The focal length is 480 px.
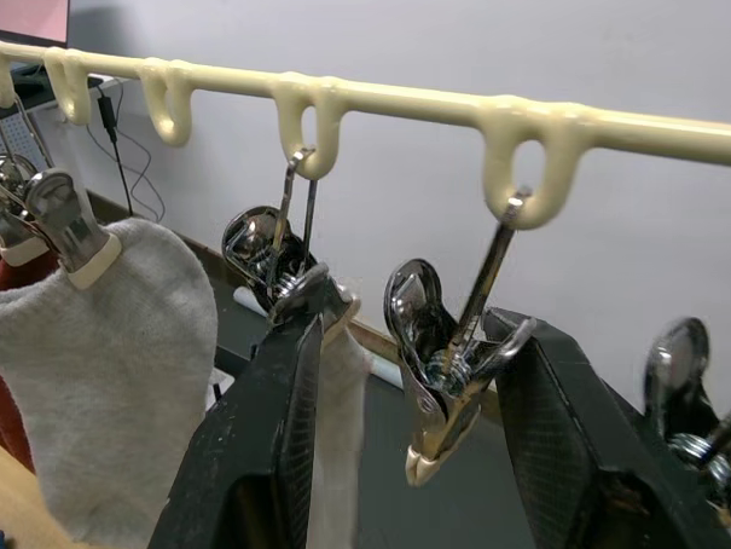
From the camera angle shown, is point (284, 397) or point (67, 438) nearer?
point (284, 397)

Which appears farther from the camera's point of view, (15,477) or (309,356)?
(15,477)

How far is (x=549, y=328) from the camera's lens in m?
0.08

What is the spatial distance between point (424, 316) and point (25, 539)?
0.29m

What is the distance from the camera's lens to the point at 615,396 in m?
0.07

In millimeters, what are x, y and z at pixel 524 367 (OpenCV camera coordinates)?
(28, 16, 81)

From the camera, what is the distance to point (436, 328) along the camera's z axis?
3.73 inches

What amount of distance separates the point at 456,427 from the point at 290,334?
37mm

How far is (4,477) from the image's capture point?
28.5 centimetres

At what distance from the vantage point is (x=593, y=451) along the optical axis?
61 mm

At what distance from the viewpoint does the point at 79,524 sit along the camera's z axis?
202 mm

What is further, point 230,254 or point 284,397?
point 230,254

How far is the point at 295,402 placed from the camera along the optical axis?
0.07m

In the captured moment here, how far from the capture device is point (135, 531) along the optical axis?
8.54 inches

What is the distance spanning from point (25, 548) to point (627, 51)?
80.1 cm

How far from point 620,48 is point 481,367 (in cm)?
72.0

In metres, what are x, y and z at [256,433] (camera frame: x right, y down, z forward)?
(-0.015, 0.021, 0.063)

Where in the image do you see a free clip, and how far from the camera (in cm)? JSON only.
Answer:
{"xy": [441, 375], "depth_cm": 8.9}
